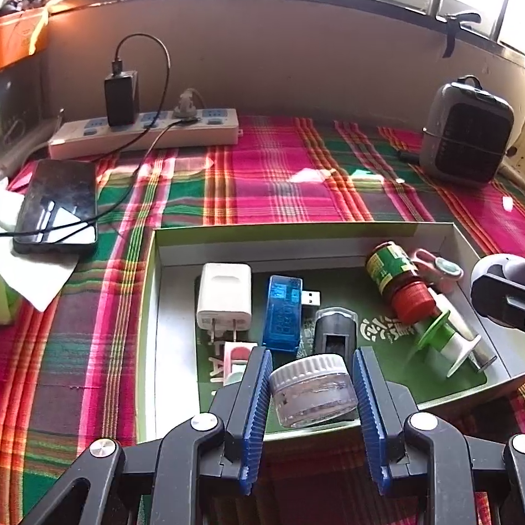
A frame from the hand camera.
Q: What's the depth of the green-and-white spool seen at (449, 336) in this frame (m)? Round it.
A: The depth is 0.20m.
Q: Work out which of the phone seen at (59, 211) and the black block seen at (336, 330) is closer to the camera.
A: The nearer one is the black block.
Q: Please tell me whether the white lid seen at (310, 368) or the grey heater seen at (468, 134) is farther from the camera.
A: Looks like the grey heater.
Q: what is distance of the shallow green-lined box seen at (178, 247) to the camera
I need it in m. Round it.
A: Looks like 0.23m.
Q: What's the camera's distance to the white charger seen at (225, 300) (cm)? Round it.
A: I'd say 20cm.
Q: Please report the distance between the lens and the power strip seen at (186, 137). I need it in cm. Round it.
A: Maybe 37cm.
